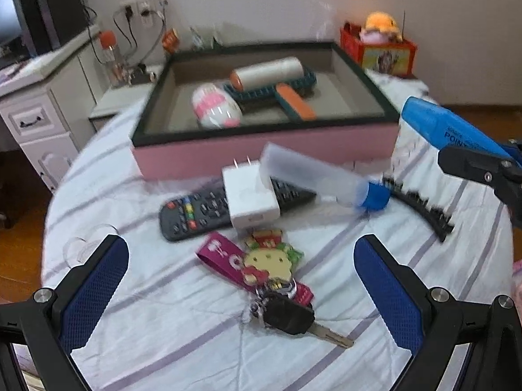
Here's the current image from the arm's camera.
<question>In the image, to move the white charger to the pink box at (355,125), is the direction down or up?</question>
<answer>Up.</answer>
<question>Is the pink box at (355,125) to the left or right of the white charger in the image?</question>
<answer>Right.</answer>
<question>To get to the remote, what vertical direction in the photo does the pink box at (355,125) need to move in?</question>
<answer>Down.</answer>
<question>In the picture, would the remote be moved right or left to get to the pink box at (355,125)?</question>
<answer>Right.</answer>
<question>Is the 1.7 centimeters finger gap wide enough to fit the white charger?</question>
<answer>No.</answer>
